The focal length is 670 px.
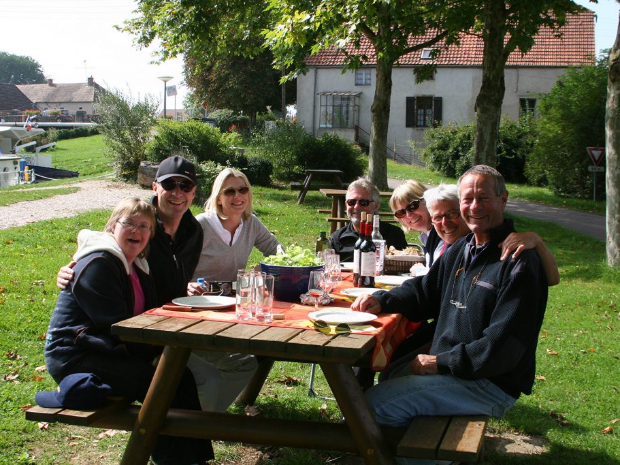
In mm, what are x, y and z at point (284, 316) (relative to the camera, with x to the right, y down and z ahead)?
(-132, 426, 3398)

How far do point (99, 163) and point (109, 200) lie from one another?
871 inches

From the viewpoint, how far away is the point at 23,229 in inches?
452

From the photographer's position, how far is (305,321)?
3.29 meters

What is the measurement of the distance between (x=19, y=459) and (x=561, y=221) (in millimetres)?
15295

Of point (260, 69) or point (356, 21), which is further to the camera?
point (260, 69)

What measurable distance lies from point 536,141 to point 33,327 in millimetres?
21238

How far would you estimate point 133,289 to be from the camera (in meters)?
3.73

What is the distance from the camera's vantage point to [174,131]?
18.4m

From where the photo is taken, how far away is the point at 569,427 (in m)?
4.72

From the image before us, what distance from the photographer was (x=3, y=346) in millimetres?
5859

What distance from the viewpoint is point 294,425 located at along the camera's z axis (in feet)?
10.7

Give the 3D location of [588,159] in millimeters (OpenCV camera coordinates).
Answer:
(8937, -2338, 21436)

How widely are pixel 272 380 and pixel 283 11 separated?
972 centimetres

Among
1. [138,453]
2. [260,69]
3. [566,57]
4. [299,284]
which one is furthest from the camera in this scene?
[260,69]

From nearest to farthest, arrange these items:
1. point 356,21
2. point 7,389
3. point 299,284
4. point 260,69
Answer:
1. point 299,284
2. point 7,389
3. point 356,21
4. point 260,69

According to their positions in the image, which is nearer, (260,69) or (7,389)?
(7,389)

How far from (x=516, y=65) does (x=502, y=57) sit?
23.9 m

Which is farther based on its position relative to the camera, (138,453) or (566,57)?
(566,57)

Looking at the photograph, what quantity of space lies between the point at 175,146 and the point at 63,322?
15.3 metres

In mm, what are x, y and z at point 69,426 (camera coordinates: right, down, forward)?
(-1576, 1269, 4361)

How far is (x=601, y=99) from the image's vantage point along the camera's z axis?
21.8 metres

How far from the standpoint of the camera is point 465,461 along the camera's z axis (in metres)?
2.71
